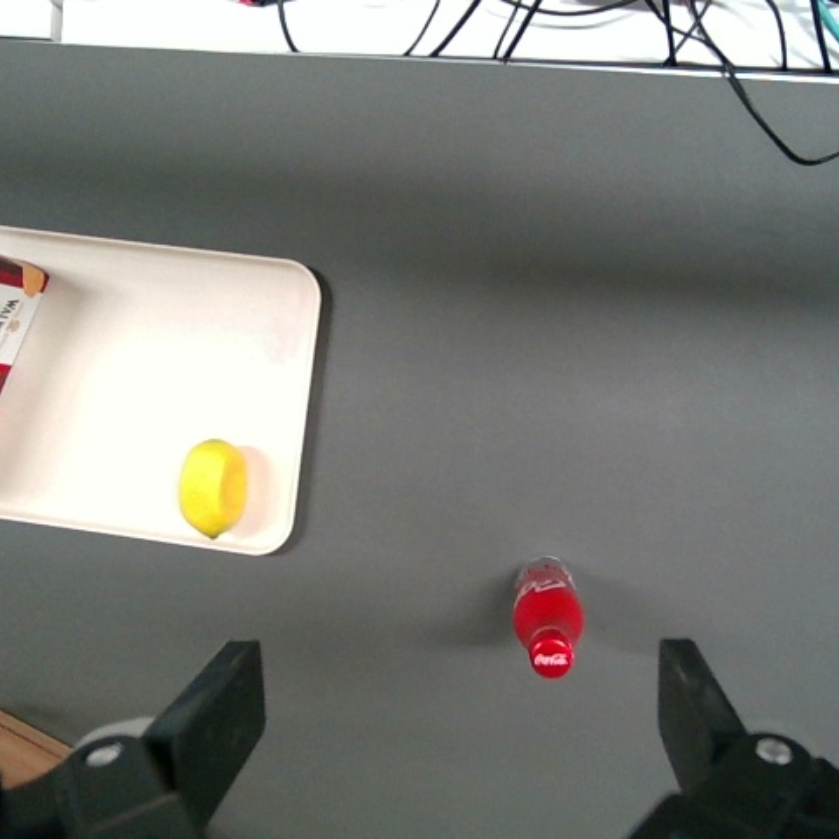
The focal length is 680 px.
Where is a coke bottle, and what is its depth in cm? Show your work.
Pixel: (547, 619)
Endpoints: (513, 617), (582, 617)
Size in pixels = 582 - 513 = 69 px
Physical size ≈ 4.8 cm
Distance from the camera = focal length * physical size / size in pixels = 680 * 4.8 / 69 = 47.3 cm
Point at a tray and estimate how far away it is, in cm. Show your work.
Pixel: (159, 350)
Endpoints: (95, 530), (129, 244)
Size in pixels = sqrt((129 - 95)^2 + (530 - 244)^2) = 288 px
Physical size ≈ 26.6 cm
Distance from the camera = focal length * physical size / size in pixels = 680 * 26.6 / 288 = 62.8 cm
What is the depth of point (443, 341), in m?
0.604
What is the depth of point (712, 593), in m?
0.594
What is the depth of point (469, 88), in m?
0.603
